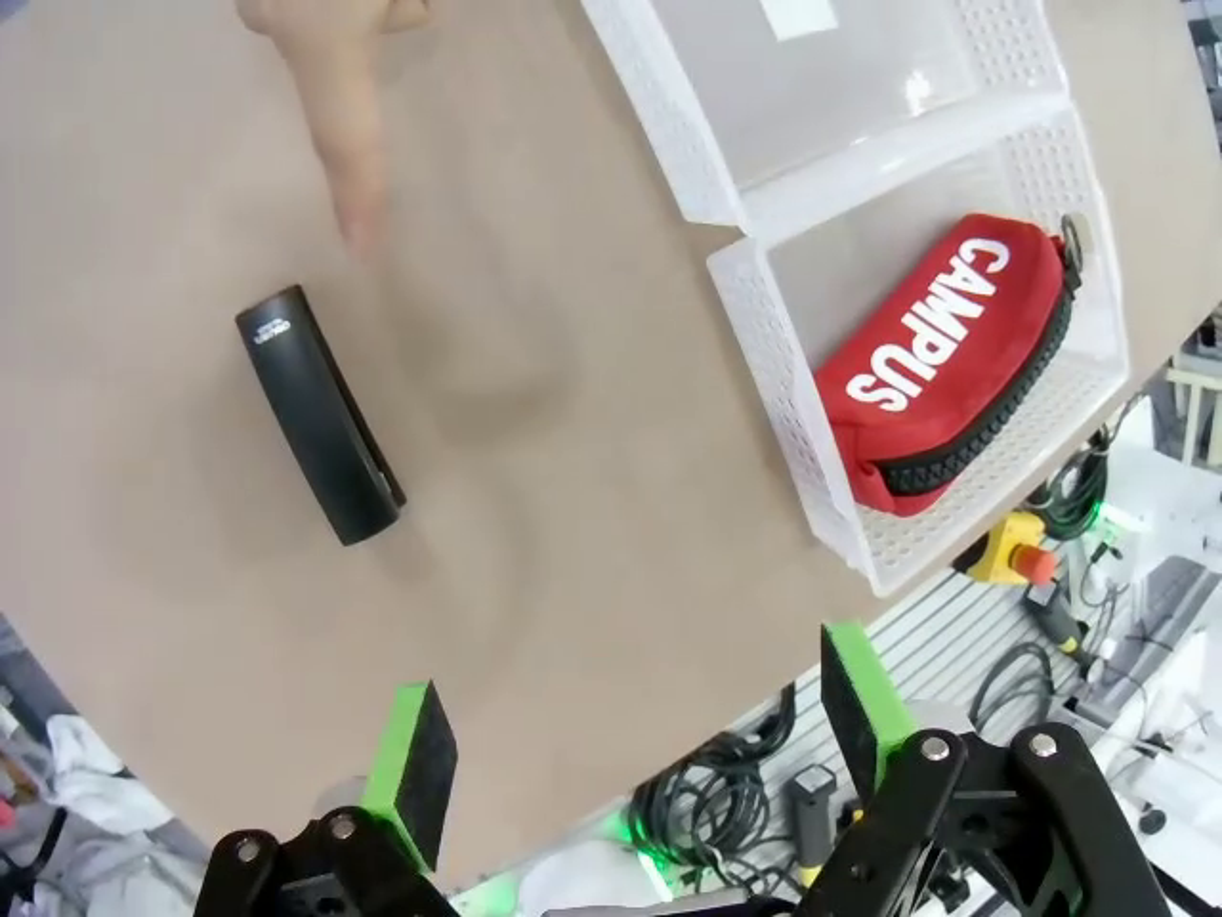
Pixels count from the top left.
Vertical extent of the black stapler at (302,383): 0.05m
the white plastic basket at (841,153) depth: 0.36m
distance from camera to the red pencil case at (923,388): 0.36m
